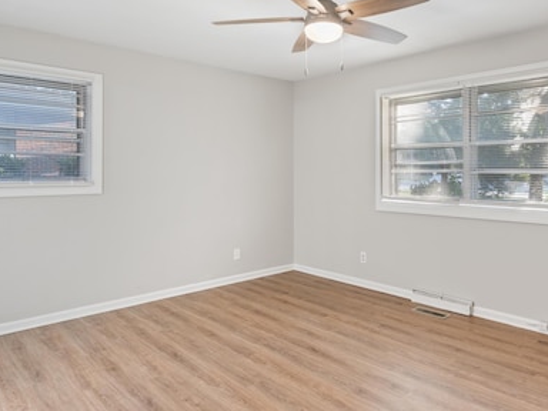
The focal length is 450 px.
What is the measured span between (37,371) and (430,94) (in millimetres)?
3990

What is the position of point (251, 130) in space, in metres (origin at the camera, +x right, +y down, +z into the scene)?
(-0.25, -0.92, 5.46)

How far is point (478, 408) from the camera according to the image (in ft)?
8.14

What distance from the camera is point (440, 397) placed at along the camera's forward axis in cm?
263

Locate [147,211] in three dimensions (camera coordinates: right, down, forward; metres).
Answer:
(-1.25, 0.05, 4.75)

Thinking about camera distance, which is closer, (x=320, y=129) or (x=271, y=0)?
(x=271, y=0)

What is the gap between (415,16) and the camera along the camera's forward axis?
320 cm

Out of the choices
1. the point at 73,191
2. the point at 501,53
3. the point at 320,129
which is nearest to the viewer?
the point at 501,53

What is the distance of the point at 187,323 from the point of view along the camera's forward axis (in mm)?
4113

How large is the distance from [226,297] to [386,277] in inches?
67.3

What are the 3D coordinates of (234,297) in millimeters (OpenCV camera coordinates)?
(-380, 941, 4829)

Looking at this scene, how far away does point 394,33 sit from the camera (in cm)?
284

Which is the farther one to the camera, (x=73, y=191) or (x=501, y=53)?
(x=73, y=191)

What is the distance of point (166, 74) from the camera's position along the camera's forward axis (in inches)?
186

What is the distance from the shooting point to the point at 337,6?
254 centimetres

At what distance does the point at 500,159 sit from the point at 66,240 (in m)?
3.96

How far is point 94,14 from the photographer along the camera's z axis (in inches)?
139

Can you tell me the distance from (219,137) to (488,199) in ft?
9.80

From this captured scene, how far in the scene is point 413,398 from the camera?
8.65 ft

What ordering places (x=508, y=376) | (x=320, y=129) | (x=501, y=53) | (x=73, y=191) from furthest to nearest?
(x=320, y=129), (x=73, y=191), (x=501, y=53), (x=508, y=376)

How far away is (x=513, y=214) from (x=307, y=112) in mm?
2885

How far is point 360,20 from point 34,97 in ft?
9.76

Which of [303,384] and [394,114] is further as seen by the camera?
[394,114]
